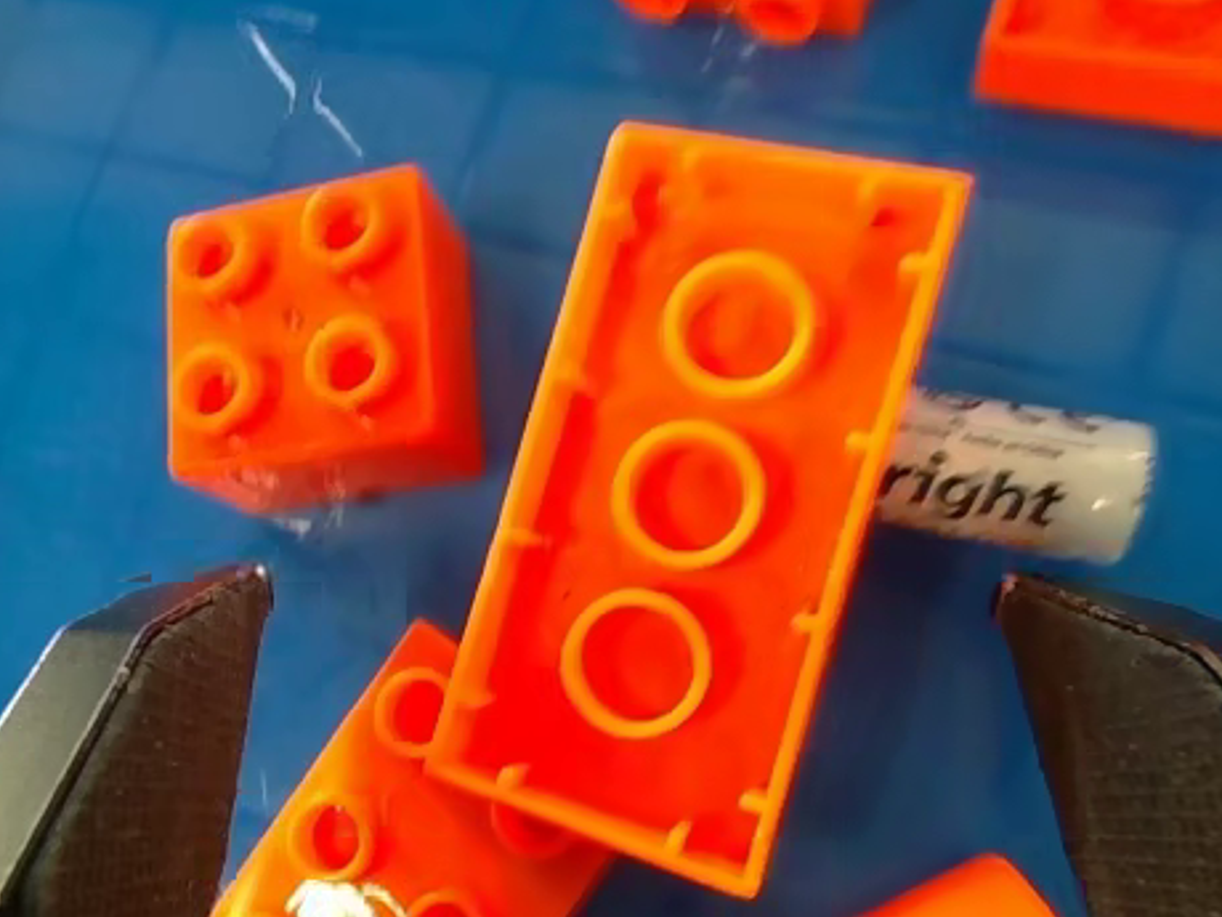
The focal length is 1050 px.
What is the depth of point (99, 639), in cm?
7.5
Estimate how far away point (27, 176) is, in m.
0.15
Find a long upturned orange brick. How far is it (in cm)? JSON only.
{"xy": [705, 501], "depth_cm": 9.1}
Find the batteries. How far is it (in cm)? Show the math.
Position in the image: (1016, 477)
Edge pixels: (1006, 543), (1030, 407)
Size in pixels = √((1030 − 1006)² + (543 − 407)²) = 138 px
True size ≈ 1.3 cm
Distance = focal length × true size ÷ size in pixels = 1050 × 1.3 ÷ 138 = 9.9 cm
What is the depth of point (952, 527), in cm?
10.0
